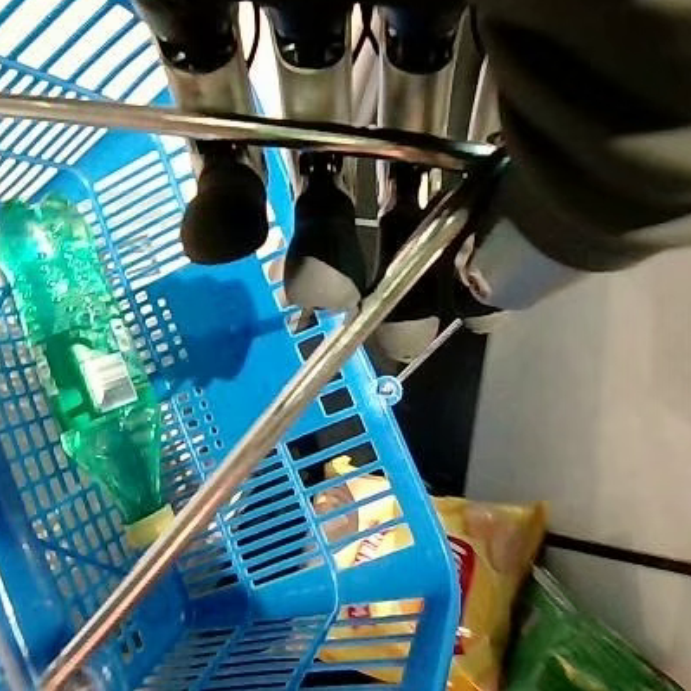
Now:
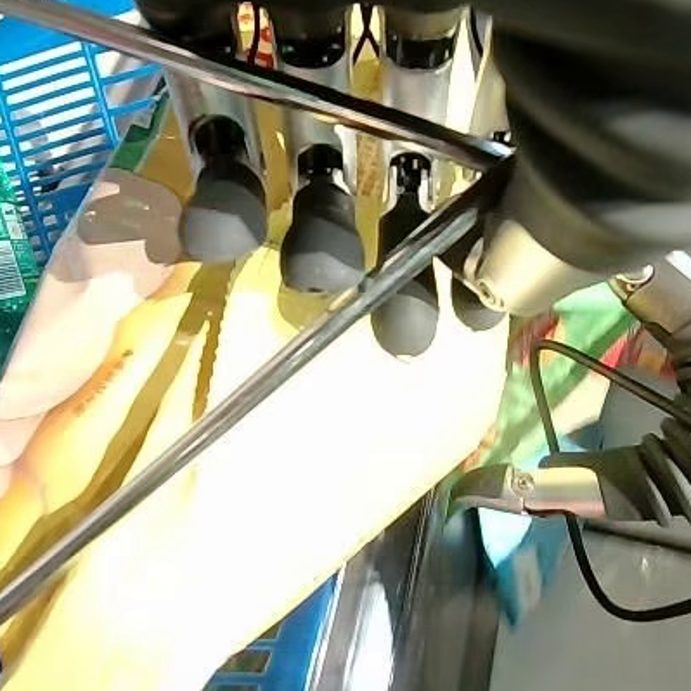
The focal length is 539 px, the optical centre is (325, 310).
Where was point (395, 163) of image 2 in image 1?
moved
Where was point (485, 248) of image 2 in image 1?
on the gripper
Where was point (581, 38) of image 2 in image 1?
on the gripper
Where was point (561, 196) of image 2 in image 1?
on the gripper
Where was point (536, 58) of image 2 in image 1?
on the gripper
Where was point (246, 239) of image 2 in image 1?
moved
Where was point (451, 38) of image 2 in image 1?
on the gripper
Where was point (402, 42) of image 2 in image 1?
on the gripper
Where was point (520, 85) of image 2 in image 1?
on the gripper
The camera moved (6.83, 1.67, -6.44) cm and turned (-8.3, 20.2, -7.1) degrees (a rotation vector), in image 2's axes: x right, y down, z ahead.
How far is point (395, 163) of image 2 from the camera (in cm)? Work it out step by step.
In image 1: it moved, so can't triangulate
Depth ≈ 10.9 cm
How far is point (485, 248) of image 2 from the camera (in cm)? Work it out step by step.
In image 1: it moves with the camera, so can't triangulate
Depth ≈ 9.5 cm
